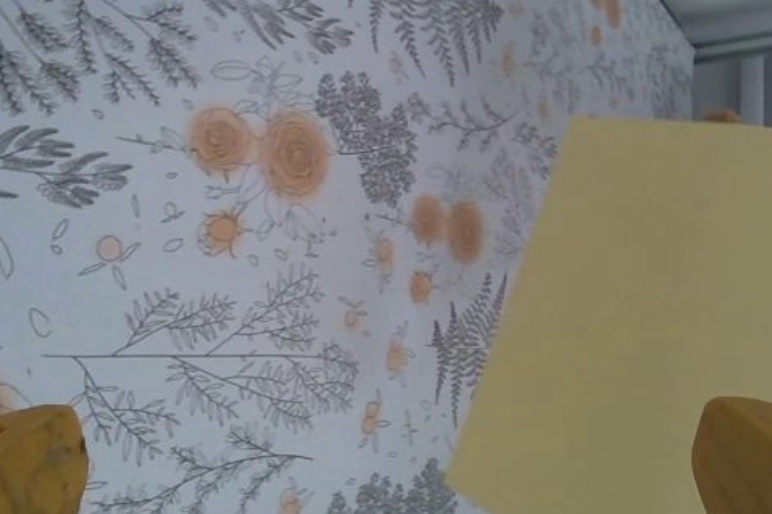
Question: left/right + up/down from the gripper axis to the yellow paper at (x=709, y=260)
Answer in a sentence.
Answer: You'd move 0.13 m to the right and 0.06 m down.

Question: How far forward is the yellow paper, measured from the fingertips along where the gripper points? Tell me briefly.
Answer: About 0.15 m.

